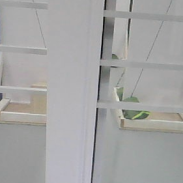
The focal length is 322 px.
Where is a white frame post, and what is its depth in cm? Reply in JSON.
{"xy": [68, 105], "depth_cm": 48.8}
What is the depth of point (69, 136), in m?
0.507
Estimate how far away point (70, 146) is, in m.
0.513
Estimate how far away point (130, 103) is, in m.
0.499
